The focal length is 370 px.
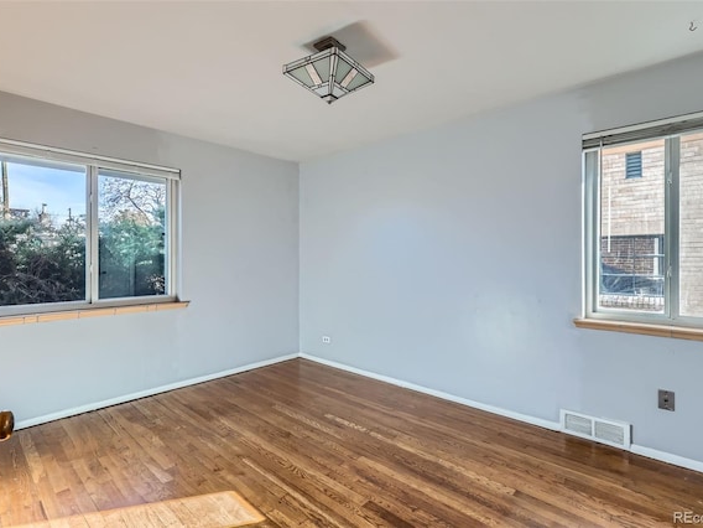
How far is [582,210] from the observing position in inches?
103

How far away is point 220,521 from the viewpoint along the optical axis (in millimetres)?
1837

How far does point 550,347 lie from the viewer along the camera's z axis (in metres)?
2.77

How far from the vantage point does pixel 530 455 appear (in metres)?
2.38

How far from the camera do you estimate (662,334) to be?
89.4 inches

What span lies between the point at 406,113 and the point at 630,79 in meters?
1.55

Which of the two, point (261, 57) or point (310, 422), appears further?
point (310, 422)

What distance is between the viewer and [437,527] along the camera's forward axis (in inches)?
69.5

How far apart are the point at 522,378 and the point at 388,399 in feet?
3.84

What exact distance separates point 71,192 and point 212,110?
1.38 meters

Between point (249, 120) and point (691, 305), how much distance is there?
3.56 m

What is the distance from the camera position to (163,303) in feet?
11.9

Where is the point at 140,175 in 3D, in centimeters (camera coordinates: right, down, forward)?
(-200, -84, 351)

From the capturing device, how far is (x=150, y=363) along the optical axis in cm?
350

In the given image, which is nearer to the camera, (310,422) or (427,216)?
(310,422)

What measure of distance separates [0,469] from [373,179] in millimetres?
3627

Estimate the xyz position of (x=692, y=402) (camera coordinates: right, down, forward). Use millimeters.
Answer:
(2079, 842, 2205)

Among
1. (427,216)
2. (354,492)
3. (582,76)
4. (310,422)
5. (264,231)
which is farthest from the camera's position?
(264,231)

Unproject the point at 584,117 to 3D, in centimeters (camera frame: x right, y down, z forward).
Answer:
(166, -104, 259)

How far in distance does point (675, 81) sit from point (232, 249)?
12.9 feet

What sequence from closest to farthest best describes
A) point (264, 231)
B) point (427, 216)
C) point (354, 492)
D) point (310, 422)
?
point (354, 492) < point (310, 422) < point (427, 216) < point (264, 231)

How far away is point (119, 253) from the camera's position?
3406mm

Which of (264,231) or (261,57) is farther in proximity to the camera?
(264,231)
